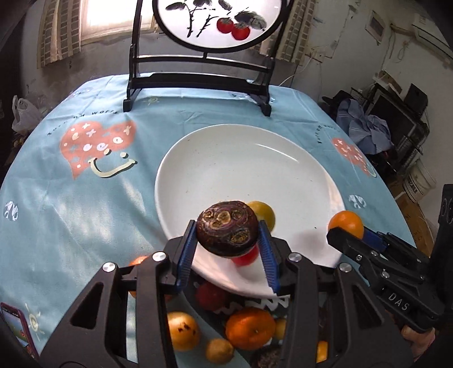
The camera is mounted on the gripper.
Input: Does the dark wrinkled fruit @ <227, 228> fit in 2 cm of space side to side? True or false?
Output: False.
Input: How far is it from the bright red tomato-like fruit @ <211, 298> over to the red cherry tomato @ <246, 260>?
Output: 4.9 cm.
